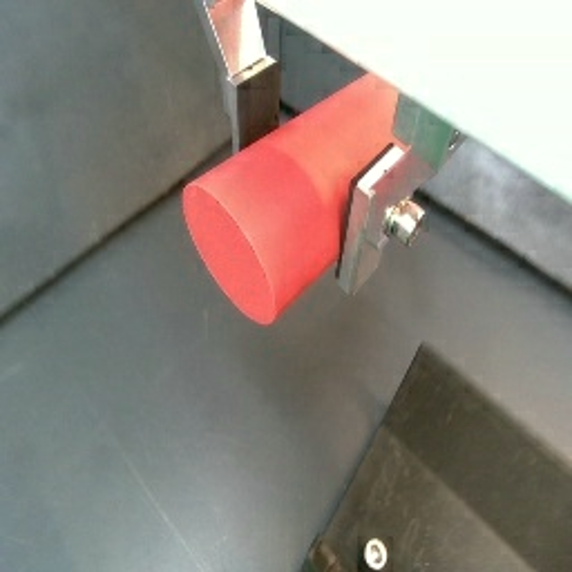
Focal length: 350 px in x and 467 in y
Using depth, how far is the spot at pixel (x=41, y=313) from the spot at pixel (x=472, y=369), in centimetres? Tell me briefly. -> roughly 27.7 centimeters
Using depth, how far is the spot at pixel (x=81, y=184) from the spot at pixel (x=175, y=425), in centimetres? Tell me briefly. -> roughly 14.6 centimeters
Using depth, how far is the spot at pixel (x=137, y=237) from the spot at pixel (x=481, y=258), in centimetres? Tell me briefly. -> roughly 25.8 centimeters
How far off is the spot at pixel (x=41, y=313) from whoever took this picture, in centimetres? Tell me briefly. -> About 22.7 centimeters from the camera.
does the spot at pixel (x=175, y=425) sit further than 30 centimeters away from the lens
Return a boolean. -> False
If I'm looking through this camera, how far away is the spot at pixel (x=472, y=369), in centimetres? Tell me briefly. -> Looks like 21.6 centimeters.
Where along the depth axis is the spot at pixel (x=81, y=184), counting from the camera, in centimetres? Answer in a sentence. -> I'd say 24.2 centimeters.
